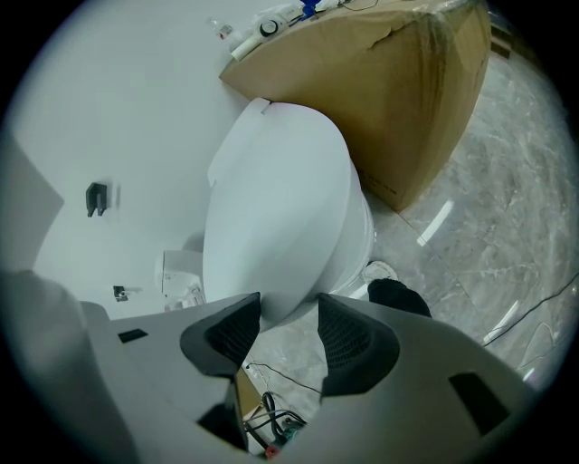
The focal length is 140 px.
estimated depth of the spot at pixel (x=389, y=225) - 51.4 cm
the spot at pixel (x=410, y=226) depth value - 46.4 cm
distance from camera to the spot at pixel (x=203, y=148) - 60.8 cm
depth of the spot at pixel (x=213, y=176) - 51.1 cm
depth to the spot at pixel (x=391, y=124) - 15.0 cm
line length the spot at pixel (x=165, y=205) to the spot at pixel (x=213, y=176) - 49.9 cm
